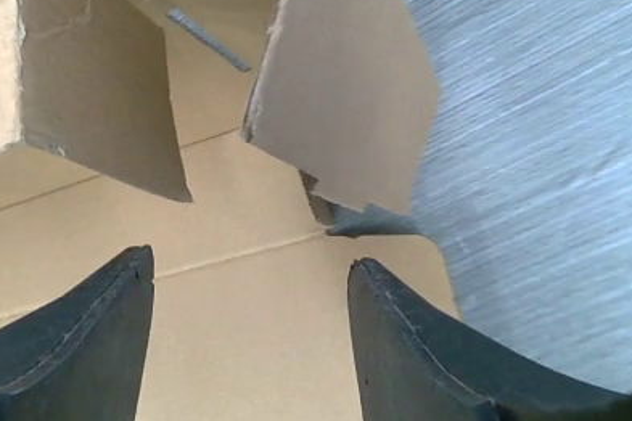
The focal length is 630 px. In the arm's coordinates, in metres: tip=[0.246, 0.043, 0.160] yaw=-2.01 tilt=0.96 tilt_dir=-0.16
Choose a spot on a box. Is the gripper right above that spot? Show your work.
Box: at (145, 40)
Going straight down, the gripper lands at: (373, 245)
Offset right in the picture ≈ -0.037 m
Offset up in the picture ≈ 0.061 m
Picture right, in the arm's axes = (cos(yaw), sin(yaw)) = (cos(-2.01), sin(-2.01)) = (-0.425, -0.905)
Picture up, in the arm's axes = (-sin(yaw), cos(yaw)) = (0.905, -0.425)
Move = offset right × picture right + offset up × picture up = -0.037 × (-0.425, -0.905) + 0.061 × (0.905, -0.425) = (0.071, 0.008) m
Target = tip + move = (0.246, 0.043) + (0.071, 0.008) = (0.317, 0.051) m
Length of the move = √(0.071² + 0.008²) = 0.071 m
Lined up (within 0.02 m)? 0.071 ≥ 0.02, so no
